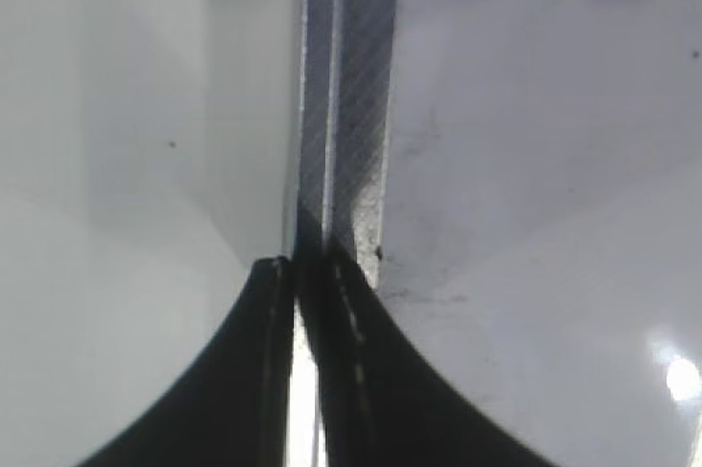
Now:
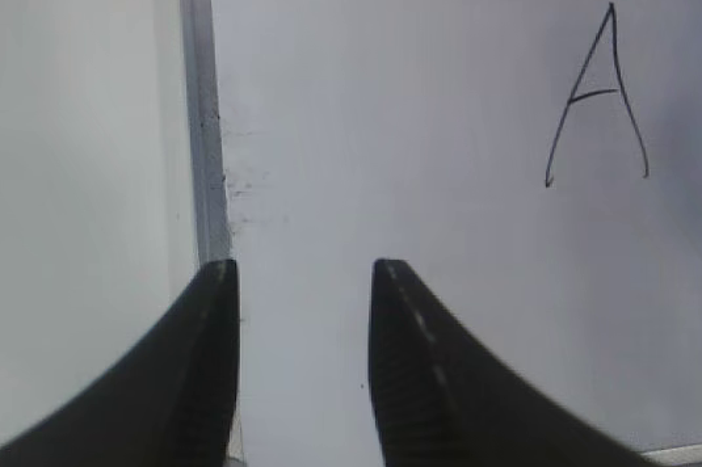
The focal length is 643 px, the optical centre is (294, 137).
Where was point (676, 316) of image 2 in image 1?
out of view
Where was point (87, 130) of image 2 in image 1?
out of view
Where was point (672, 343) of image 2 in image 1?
out of view
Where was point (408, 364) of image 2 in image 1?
on the gripper
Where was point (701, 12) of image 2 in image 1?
out of view
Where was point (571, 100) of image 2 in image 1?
out of view
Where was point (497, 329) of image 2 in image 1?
out of view
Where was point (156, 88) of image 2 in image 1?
[206, 125]
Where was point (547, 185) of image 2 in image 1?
out of view
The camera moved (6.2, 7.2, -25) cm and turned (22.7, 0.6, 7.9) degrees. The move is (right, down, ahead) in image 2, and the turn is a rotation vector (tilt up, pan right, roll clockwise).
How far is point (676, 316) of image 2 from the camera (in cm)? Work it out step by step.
In image 1: out of view, so can't triangulate
Depth ≈ 37.5 cm
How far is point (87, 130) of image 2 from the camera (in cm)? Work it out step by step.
In image 1: out of view, so can't triangulate
Depth ≈ 35.2 cm
